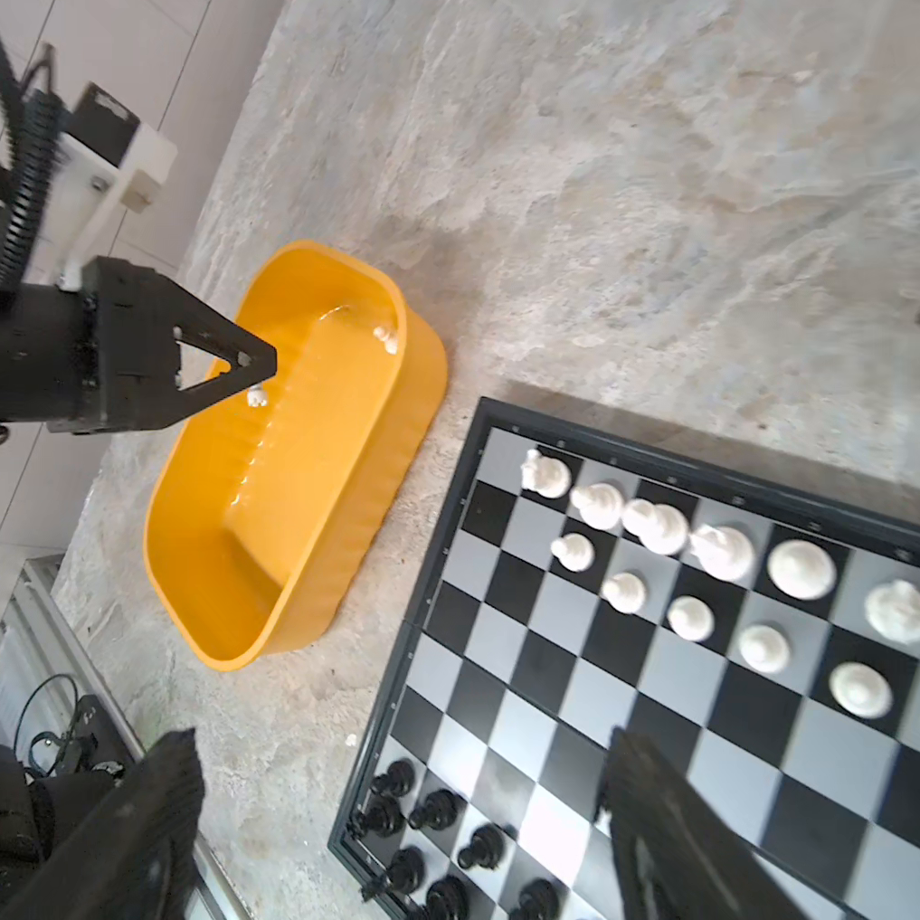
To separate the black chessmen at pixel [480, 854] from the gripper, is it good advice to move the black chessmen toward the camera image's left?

No

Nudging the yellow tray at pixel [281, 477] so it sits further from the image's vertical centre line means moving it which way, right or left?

Left

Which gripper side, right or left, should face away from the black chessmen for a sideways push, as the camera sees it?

Left

